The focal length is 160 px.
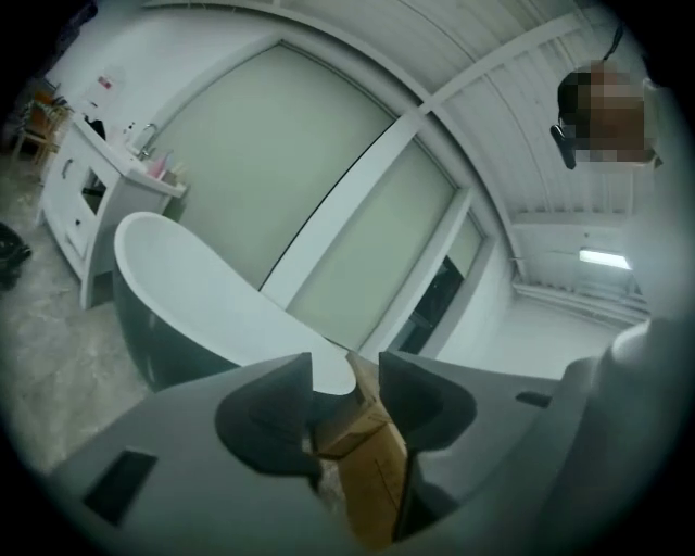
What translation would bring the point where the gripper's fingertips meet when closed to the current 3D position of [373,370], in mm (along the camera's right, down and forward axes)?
(165, 584, 882)

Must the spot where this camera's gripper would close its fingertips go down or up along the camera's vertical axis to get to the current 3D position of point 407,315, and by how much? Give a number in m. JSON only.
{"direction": "down", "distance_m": 0.307}

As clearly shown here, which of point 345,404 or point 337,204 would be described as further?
point 337,204

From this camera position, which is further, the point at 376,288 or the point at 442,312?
the point at 442,312

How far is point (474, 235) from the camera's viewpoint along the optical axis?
1.801 meters

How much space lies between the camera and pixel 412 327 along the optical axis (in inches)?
81.52

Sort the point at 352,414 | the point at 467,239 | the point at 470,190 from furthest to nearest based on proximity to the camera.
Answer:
the point at 467,239 > the point at 470,190 > the point at 352,414

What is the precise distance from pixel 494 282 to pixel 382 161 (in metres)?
2.174

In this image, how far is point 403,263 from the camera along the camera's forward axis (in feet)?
4.897

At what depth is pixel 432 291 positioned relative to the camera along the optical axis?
1.937 metres

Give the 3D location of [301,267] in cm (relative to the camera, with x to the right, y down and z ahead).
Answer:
(-30.7, -5.1, 107.7)

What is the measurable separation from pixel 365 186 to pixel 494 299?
7.868 ft

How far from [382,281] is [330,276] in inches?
19.01

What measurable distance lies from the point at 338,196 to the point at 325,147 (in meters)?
0.489

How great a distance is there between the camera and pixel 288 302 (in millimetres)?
1089

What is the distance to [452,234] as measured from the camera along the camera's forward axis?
4.673 feet

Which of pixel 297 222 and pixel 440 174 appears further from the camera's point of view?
pixel 440 174

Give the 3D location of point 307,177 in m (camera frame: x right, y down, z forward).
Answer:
(-0.295, -0.738, 1.111)

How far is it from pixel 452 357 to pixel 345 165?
2.453 meters

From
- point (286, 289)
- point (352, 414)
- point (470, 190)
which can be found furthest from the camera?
point (470, 190)

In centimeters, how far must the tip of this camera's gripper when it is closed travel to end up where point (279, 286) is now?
104.7

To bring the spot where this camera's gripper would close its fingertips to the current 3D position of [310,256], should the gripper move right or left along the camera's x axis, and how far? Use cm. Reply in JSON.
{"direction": "left", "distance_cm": 25.7}

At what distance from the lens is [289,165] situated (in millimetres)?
1050

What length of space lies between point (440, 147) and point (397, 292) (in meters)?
1.539

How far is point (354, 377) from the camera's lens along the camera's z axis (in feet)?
2.774

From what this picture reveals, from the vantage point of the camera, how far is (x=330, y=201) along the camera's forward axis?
1059 millimetres

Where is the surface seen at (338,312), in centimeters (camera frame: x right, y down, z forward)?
(-7.3, 31.2, 135.6)
